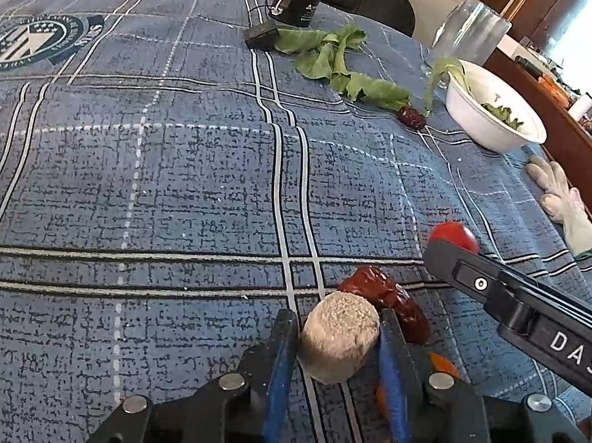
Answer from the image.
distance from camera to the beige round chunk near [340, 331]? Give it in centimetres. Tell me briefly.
Measured from the camera, the beige round chunk near [340, 331] is 10.4 centimetres away.
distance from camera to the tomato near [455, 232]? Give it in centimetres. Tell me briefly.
Measured from the camera, the tomato near [455, 232] is 17.0 centimetres away.
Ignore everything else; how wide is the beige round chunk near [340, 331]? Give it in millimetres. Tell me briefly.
The estimated width of the beige round chunk near [340, 331] is 24 millimetres.
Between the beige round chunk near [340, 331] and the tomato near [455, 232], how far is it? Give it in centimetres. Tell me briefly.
Straight-line distance, the tomato near [455, 232] to the beige round chunk near [340, 331]: 9.7 centimetres.
